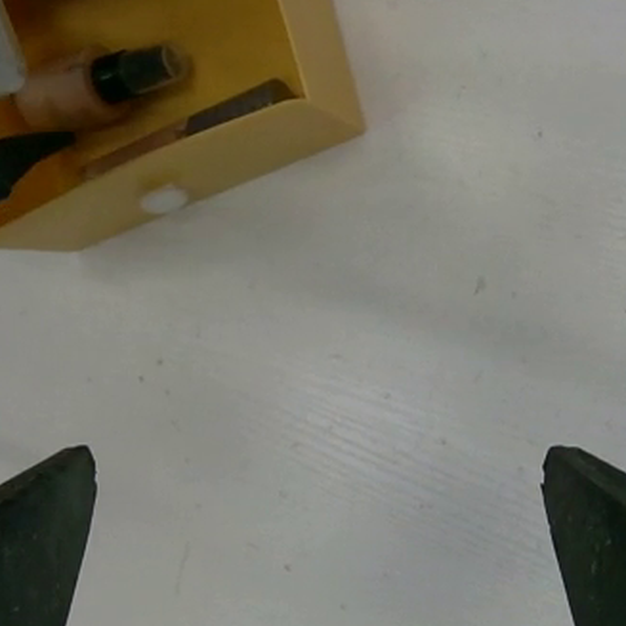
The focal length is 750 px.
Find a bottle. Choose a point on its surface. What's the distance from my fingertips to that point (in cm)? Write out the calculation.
Where the fingertips would meet: at (314, 468), depth ~ 14.9 cm
Bottle: at (88, 88), depth ~ 36.1 cm
Forward = object depth - fingertip depth = 36.1 - 14.9 = 21.2 cm
Right of the fingertips ~ -11.2 cm
Down from the fingertips ~ -15.0 cm
Straight-line distance = sqrt(forward**2 + right**2 + down**2) = sqrt(21.2**2 + (-11.2)**2 + (-15.0)**2) = 28.3 cm
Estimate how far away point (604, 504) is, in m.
0.117
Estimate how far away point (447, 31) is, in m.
0.316
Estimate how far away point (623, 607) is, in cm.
11.0
